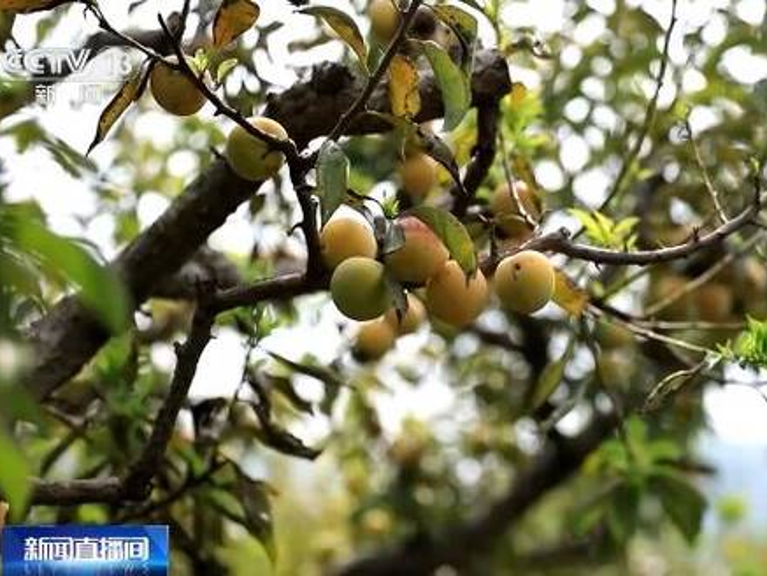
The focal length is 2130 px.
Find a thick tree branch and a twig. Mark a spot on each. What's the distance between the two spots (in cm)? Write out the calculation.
Thick tree branch: pixel (223, 199), depth ≈ 158.3 cm
Twig: pixel (699, 239), depth ≈ 146.0 cm
Difference across the image ≈ 34.2 cm
Depth difference = 158.3 − 146.0 = 12.3 cm
Straight-line distance = √(difference across the image² + depth difference²) = √(34.2² + 12.3²) = 36.3 cm
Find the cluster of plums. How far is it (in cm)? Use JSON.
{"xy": [425, 274], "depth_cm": 139.8}
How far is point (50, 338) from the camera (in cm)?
162.3
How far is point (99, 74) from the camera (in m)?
1.61
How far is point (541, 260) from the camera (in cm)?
146.1
